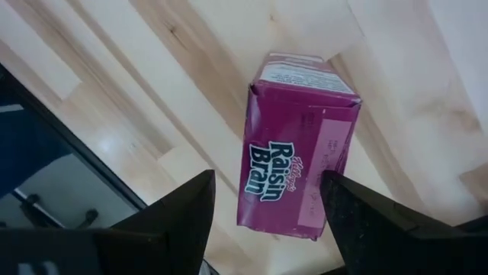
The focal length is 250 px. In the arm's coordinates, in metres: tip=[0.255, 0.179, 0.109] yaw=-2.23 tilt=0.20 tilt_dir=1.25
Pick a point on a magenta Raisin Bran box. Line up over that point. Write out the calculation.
Magenta Raisin Bran box: at (293, 153)
Going straight down, the gripper lands at: (270, 180)
Error right in the image: about 0.010 m
Error up in the image: about 0.014 m
Image right, in the arm's axes = (cos(yaw), sin(yaw)) = (cos(-2.23), sin(-2.23)) = (-0.612, -0.790)
Image up, in the arm's axes = (-sin(yaw), cos(yaw)) = (0.790, -0.612)
Move = error right * image right + error up * image up = 0.010 * (-0.612, -0.790) + 0.014 * (0.790, -0.612) = (0.005, -0.016) m
New position = tip + move = (0.255, 0.179) + (0.005, -0.016) = (0.260, 0.163) m
Distance to move = sqrt(0.005^2 + (-0.016)^2) = 0.017 m
Lined up before the move (within 0.02 m)? 0.017 < 0.02, so yes
